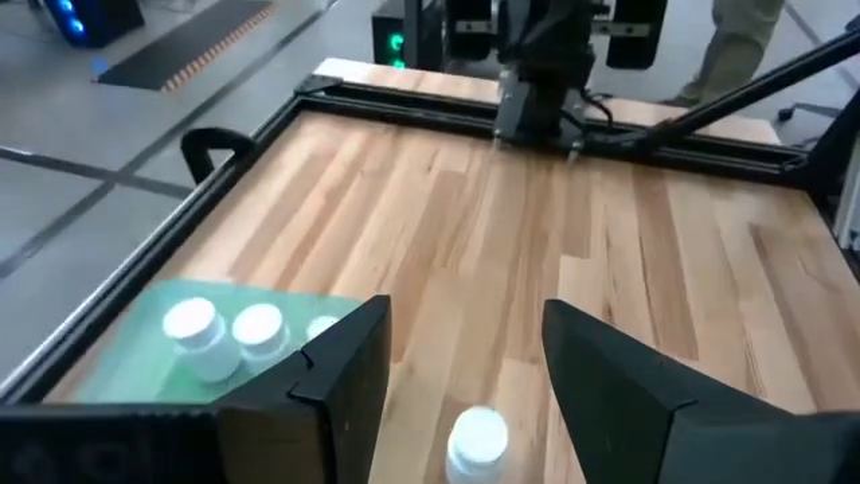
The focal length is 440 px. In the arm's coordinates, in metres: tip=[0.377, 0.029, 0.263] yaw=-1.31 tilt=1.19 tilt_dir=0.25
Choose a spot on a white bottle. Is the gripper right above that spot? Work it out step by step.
White bottle: at (192, 324)
Where the gripper would land: below the picture
Gap right in the picture: about -0.189 m
Gap up in the picture: about 0.136 m
Picture right, in the arm's axes = (cos(yaw), sin(yaw)) = (cos(-1.31), sin(-1.31)) = (0.258, -0.966)
Picture up, in the arm's axes = (-sin(yaw), cos(yaw)) = (0.966, 0.258)
Move = gap right * picture right + gap up * picture up = -0.189 * (0.258, -0.966) + 0.136 * (0.966, 0.258) = (0.083, 0.218) m
Goal = tip + move = (0.377, 0.029) + (0.083, 0.218) = (0.460, 0.247) m
Length of the move = sqrt(0.083^2 + 0.218^2) = 0.233 m
Lined up (within 0.02 m)? 0.233 >= 0.02, so no
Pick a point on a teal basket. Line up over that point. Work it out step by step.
Teal basket: at (139, 375)
Where the gripper would land: below the picture
Gap right in the picture: about -0.262 m
Gap up in the picture: about 0.136 m
Picture right, in the arm's axes = (cos(yaw), sin(yaw)) = (cos(-1.31), sin(-1.31)) = (0.258, -0.966)
Picture up, in the arm's axes = (-sin(yaw), cos(yaw)) = (0.966, 0.258)
Move = gap right * picture right + gap up * picture up = -0.262 * (0.258, -0.966) + 0.136 * (0.966, 0.258) = (0.064, 0.288) m
Goal = tip + move = (0.377, 0.029) + (0.064, 0.288) = (0.441, 0.317) m
Length of the move = sqrt(0.064^2 + 0.288^2) = 0.295 m
Already lined up (within 0.02 m)? 0.295 >= 0.02, so no
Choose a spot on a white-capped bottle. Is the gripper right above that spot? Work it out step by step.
White-capped bottle: at (261, 331)
Where the gripper would land: below the picture
Gap right in the picture: about -0.137 m
Gap up in the picture: about 0.132 m
Picture right, in the arm's axes = (cos(yaw), sin(yaw)) = (cos(-1.31), sin(-1.31)) = (0.258, -0.966)
Picture up, in the arm's axes = (-sin(yaw), cos(yaw)) = (0.966, 0.258)
Move = gap right * picture right + gap up * picture up = -0.137 * (0.258, -0.966) + 0.132 * (0.966, 0.258) = (0.092, 0.166) m
Goal = tip + move = (0.377, 0.029) + (0.092, 0.166) = (0.469, 0.195) m
Length of the move = sqrt(0.092^2 + 0.166^2) = 0.190 m
Lined up (within 0.02 m)? 0.190 >= 0.02, so no
